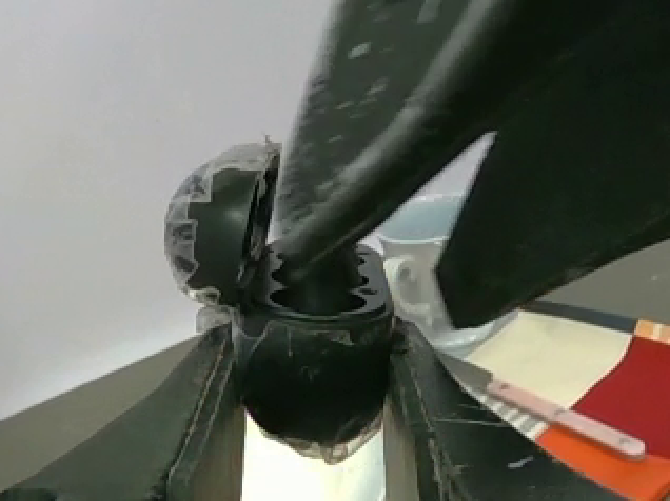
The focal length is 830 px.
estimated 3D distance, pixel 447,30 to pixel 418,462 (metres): 0.049
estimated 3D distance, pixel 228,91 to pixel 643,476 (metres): 0.460
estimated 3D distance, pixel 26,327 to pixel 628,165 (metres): 0.660
